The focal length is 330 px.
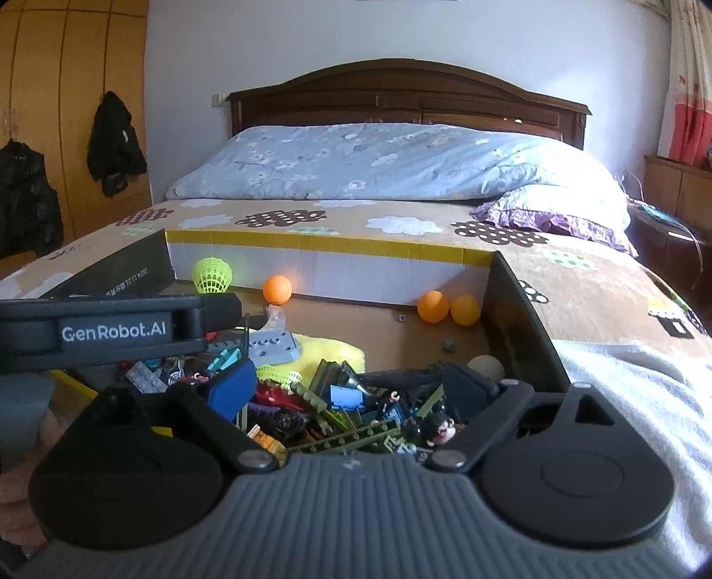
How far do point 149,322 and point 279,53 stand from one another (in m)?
2.134

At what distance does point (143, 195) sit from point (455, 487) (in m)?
2.869

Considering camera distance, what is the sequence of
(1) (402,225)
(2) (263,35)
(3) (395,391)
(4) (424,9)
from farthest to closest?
(2) (263,35) > (4) (424,9) > (1) (402,225) > (3) (395,391)

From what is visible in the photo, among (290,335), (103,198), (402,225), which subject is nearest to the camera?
(290,335)

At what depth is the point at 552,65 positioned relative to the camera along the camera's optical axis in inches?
50.74

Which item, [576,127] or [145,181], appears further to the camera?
[145,181]

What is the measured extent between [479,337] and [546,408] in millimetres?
317

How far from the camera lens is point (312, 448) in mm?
162

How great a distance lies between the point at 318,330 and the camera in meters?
0.401

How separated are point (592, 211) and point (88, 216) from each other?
9.094 feet

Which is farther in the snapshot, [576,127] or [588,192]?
[576,127]

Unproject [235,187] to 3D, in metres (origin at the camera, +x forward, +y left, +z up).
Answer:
(1.237, 0.469, 0.382)

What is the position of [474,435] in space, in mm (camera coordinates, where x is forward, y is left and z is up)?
(64, -27, -34)

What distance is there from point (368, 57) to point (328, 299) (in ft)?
5.583

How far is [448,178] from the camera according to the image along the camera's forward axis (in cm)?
104.4

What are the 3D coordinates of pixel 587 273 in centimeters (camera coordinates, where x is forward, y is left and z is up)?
(57.0, -49.2, 1.9)

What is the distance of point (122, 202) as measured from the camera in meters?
2.033

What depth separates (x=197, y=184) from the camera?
4.182 ft

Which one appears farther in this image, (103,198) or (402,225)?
(103,198)

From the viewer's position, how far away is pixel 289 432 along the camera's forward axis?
7.02 inches

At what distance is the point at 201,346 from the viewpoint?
119 millimetres

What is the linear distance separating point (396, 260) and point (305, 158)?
1.088 meters

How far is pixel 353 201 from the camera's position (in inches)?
42.61
